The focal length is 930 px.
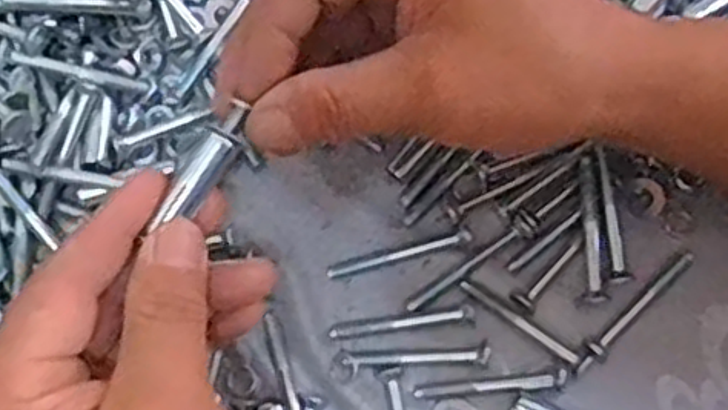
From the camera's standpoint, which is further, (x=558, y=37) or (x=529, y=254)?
(x=529, y=254)

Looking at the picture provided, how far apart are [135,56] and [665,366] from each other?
244 millimetres

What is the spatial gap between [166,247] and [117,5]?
0.441 feet

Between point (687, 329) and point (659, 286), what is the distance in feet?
0.062

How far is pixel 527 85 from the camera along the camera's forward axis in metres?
0.283

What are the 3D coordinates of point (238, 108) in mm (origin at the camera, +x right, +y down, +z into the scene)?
(-39, -31, 297)

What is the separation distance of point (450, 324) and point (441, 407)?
0.102 feet

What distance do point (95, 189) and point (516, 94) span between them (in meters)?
0.172

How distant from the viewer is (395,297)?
0.363 metres

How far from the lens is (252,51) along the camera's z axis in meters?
0.292

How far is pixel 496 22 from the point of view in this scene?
27.8 cm

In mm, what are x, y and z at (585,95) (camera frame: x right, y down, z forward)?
(70, -34, 288)

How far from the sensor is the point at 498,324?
0.358 metres

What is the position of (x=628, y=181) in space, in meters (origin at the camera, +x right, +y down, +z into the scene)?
(0.104, -0.009, 0.361)

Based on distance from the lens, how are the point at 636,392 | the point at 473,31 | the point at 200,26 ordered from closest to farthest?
1. the point at 473,31
2. the point at 636,392
3. the point at 200,26

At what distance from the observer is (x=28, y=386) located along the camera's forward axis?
0.835 feet

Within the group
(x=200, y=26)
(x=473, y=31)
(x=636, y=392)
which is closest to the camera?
(x=473, y=31)

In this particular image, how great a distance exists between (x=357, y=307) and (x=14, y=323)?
0.454 ft

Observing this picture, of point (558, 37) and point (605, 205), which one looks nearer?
point (558, 37)

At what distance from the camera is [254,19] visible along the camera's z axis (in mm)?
289

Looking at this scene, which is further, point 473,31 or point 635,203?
point 635,203

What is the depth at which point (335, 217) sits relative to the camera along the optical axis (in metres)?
0.372

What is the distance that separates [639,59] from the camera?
0.952 feet
